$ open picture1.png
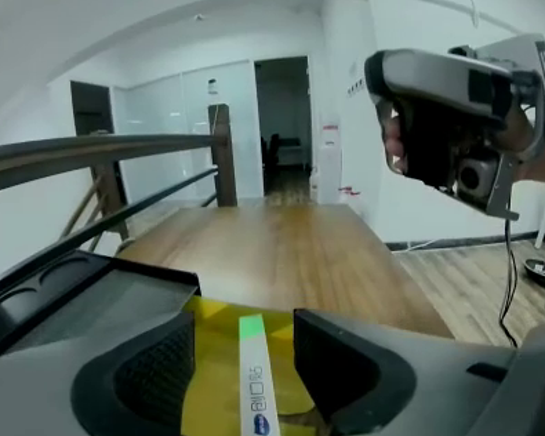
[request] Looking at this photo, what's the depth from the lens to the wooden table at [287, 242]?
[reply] 0.49 meters.
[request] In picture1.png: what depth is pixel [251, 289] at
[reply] 0.33 meters.
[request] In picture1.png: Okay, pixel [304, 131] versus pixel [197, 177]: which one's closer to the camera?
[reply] Pixel [197, 177].
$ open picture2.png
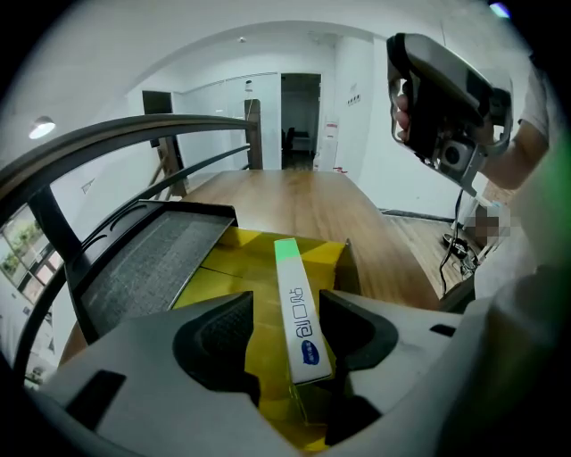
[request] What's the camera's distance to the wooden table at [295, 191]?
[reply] 0.43 meters.
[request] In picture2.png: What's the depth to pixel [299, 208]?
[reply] 0.35 meters.
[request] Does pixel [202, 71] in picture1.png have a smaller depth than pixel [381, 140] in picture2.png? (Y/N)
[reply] N.
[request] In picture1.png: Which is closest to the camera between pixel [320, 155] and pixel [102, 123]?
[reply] Pixel [320, 155].
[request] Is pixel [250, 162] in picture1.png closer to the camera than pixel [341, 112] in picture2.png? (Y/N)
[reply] N.
